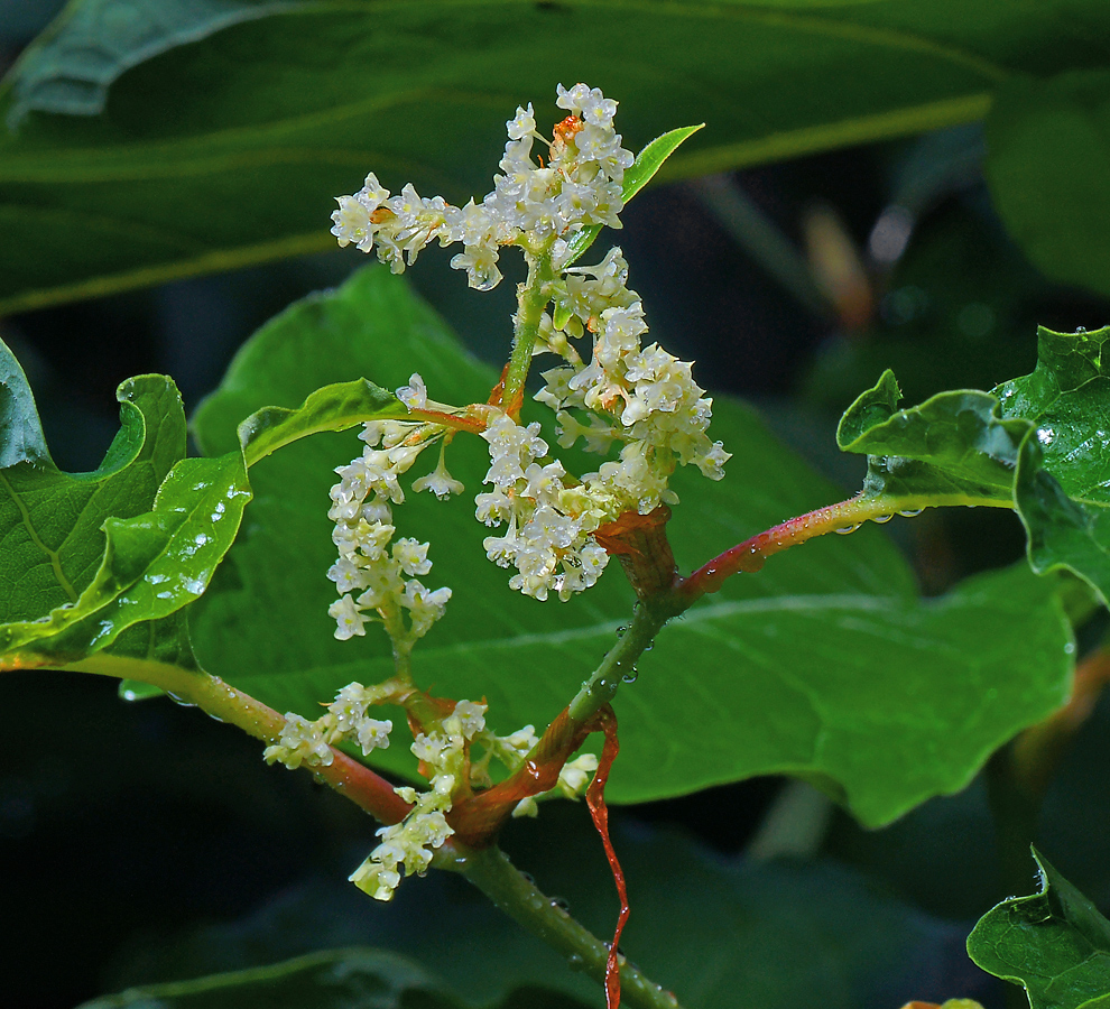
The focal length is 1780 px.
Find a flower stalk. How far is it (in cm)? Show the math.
Location: (526, 330)
Endpoints: (508, 413), (548, 247)
Apparent size = √((548 - 508)² + (413 - 247)²) = 171 px
True size ≈ 1.4 cm
Distance from the camera = focal length × true size / apparent size = 1780 × 1.4 / 171 = 14.6 cm
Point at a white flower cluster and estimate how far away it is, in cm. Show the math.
Location: (509, 201)
Endpoints: (341, 246), (628, 151)
Apparent size = √((628 - 341)² + (246 - 151)²) = 302 px
True size ≈ 2.5 cm
Distance from the camera = focal length × true size / apparent size = 1780 × 2.5 / 302 = 14.7 cm
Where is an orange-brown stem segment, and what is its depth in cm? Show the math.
Location: (518, 786)
Endpoints: (459, 839), (588, 722)
Apparent size = √((588 - 459)² + (839 - 722)²) = 174 px
True size ≈ 1.5 cm
Distance from the camera = focal length × true size / apparent size = 1780 × 1.5 / 174 = 15.3 cm
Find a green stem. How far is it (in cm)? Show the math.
Location: (255, 727)
Endpoints: (100, 653), (409, 807)
Apparent size = √((409 - 100)² + (807 - 653)²) = 345 px
True size ≈ 3.2 cm
Distance from the camera = focal length × true size / apparent size = 1780 × 3.2 / 345 = 16.5 cm
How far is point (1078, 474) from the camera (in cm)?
16.1
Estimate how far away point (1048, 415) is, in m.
0.163
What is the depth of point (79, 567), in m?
0.168
